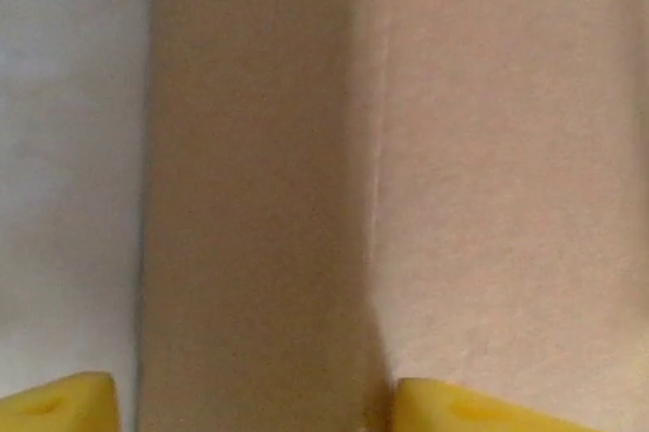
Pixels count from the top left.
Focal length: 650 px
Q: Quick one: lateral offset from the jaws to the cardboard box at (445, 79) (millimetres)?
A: 26 millimetres to the right
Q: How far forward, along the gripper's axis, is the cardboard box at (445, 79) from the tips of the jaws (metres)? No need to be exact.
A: ~0.02 metres
